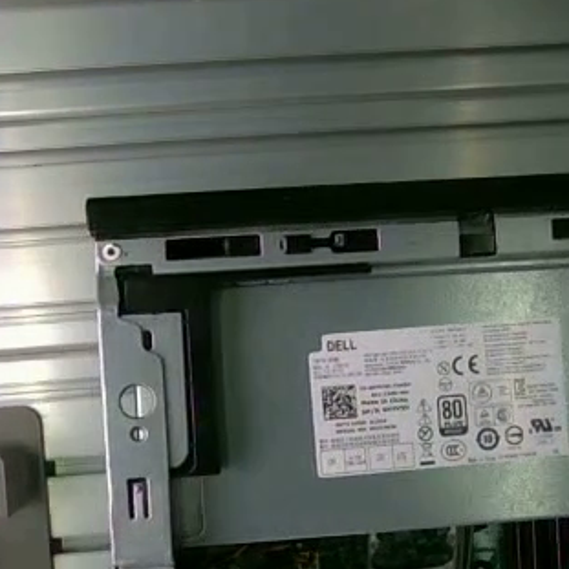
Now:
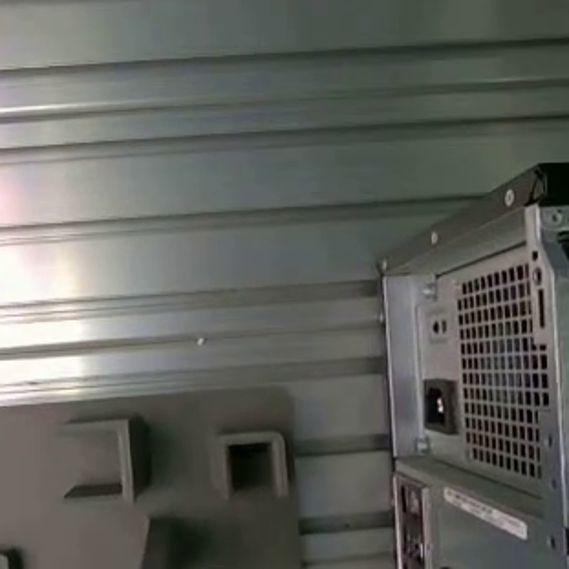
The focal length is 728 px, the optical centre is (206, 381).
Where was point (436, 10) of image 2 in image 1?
[190, 29]
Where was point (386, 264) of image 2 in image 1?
hidden
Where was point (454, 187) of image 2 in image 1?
hidden
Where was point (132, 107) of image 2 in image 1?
out of view
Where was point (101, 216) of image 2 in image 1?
out of view
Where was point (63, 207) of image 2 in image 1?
out of view
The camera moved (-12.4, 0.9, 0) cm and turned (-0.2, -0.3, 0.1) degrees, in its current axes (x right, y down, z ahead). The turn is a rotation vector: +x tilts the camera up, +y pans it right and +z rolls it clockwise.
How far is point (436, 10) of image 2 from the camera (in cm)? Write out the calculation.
Match in image 1: (190, 29)
Lens distortion: small
With the camera's turn undone = (190, 29) rotated by (0.2, 0.3, -0.1) degrees = (193, 26)
Parallax in x = 193 - 436 = -243 px
Pixels from centre = 193 - 206 = -13 px
Depth = (focal length × move right - pixels from centre × move ahead) / parallax = (728 × (-12.4) - (-13) × 0) / (-243) = (-9027.2 - 0) / (-243) = -9027.2 / (-243) = 37.1 cm
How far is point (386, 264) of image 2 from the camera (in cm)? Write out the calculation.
Match in image 1: hidden, so can't triangulate
Depth by eye ≈ 35.3 cm
